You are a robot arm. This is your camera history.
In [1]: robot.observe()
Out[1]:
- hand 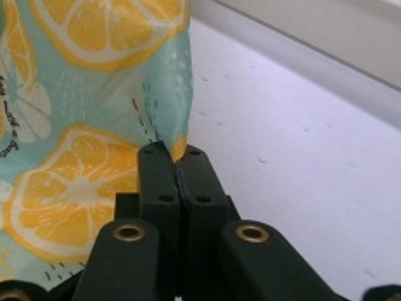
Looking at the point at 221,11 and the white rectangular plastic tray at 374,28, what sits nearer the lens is the white rectangular plastic tray at 374,28.
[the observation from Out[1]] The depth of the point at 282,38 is 211 millimetres.
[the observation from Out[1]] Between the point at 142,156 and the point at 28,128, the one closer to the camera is the point at 142,156.
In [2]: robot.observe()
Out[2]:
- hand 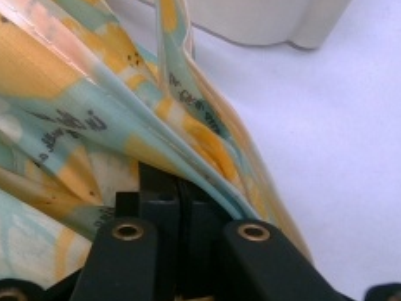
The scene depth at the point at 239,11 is 138 millimetres.
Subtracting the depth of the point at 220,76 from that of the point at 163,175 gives -55 millimetres.
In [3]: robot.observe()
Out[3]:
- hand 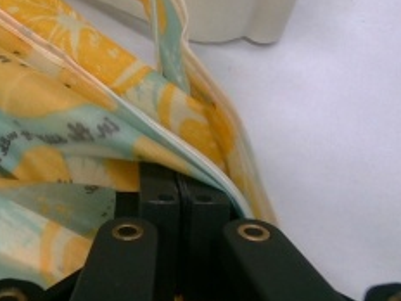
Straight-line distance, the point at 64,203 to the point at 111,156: 19 millimetres.
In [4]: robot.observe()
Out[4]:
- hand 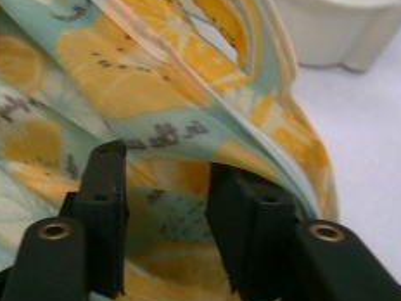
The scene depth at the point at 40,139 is 125 millimetres.
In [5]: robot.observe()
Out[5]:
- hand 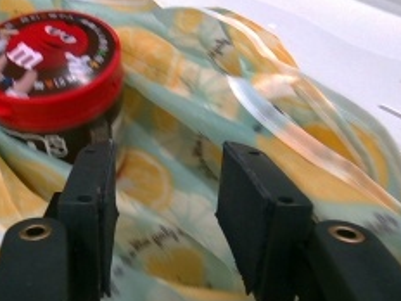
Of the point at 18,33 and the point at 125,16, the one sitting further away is the point at 125,16.
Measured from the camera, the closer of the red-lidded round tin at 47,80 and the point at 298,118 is the red-lidded round tin at 47,80.
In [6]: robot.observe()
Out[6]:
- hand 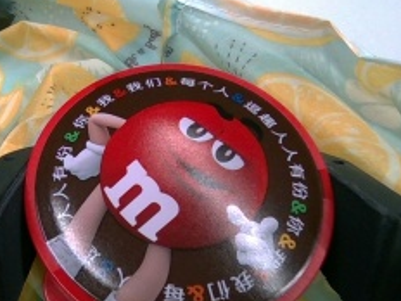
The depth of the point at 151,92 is 97 millimetres.
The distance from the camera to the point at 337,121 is 123 millimetres.
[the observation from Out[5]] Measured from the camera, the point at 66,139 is 148 millimetres away.
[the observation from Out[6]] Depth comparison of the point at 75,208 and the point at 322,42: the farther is the point at 322,42.
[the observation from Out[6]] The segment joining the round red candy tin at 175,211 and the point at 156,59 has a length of 84 millimetres.
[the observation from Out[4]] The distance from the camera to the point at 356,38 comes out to 169 millimetres.
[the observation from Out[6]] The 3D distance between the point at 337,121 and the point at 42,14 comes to 135 millimetres.
